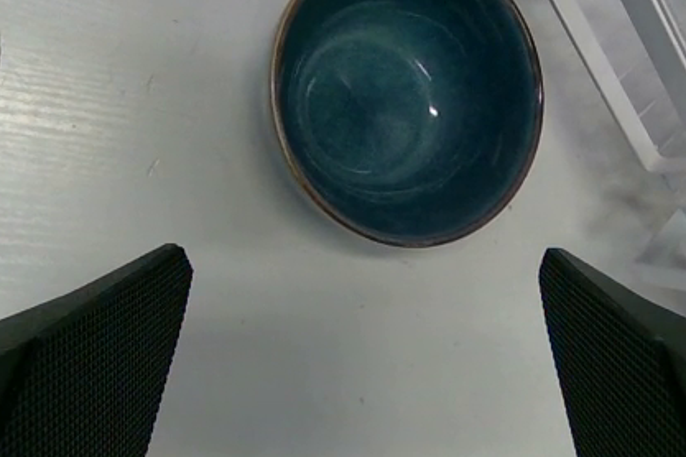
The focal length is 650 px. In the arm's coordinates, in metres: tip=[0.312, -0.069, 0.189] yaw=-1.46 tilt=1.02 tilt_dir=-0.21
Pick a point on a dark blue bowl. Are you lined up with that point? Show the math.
Dark blue bowl: at (407, 91)
Spot straight below the gripper: (203, 237)
Error right in the picture: about 0.104 m
Error up in the picture: about 0.079 m
Picture right, in the arm's axes = (cos(yaw), sin(yaw)) = (cos(-1.46), sin(-1.46)) = (0.111, -0.994)
Picture up, in the arm's axes = (-sin(yaw), cos(yaw)) = (0.994, 0.111)
Move = error right * picture right + error up * picture up = 0.104 * (0.111, -0.994) + 0.079 * (0.994, 0.111) = (0.090, -0.095) m
Goal = tip + move = (0.312, -0.069) + (0.090, -0.095) = (0.402, -0.164) m
Distance to move = sqrt(0.090^2 + (-0.095)^2) = 0.131 m
Lined up (within 0.02 m)? 0.131 >= 0.02, so no
